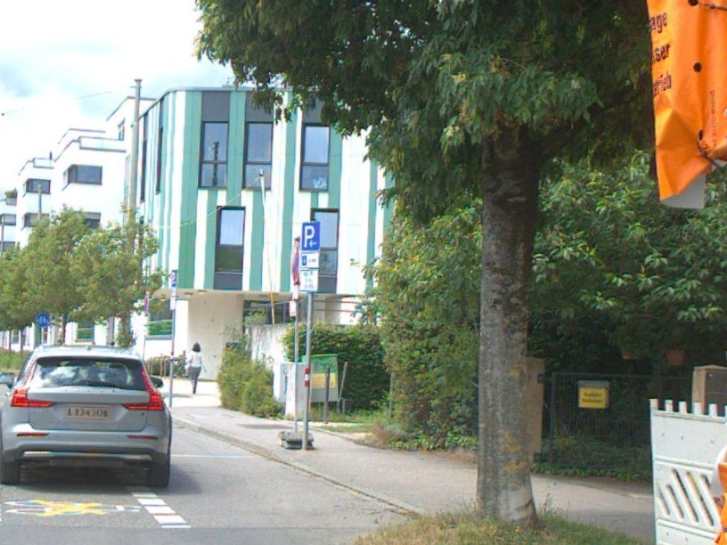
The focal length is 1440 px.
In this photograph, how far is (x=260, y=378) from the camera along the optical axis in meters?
32.4

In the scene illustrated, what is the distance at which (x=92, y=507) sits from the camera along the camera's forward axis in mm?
13346

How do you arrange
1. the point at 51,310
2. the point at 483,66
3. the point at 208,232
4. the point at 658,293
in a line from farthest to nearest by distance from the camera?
1. the point at 51,310
2. the point at 208,232
3. the point at 658,293
4. the point at 483,66

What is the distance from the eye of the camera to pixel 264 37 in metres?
11.8

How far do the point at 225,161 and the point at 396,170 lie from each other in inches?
1921

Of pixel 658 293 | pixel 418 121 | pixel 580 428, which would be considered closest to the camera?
pixel 418 121

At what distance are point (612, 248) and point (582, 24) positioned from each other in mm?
9699

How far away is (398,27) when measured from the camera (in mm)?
9947

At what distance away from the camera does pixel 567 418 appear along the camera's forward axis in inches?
907

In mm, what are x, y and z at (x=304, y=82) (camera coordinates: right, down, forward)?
(-518, -1570, 12599)

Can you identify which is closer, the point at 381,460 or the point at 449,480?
the point at 449,480

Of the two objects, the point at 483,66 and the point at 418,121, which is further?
the point at 418,121

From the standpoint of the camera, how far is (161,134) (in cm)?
6075

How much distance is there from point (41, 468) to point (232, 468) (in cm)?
393

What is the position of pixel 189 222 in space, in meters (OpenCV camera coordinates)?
(-7.03, -1.96, 58.10)

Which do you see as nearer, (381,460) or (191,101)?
(381,460)

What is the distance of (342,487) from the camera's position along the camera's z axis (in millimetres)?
16188

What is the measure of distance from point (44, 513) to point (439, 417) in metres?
10.0

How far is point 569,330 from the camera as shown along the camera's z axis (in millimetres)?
18914

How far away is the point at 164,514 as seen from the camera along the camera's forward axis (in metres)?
13.1

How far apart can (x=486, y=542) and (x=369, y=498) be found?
195 inches

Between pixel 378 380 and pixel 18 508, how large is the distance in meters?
19.3

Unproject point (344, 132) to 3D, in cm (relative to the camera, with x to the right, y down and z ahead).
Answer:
(-18, -124, 1342)
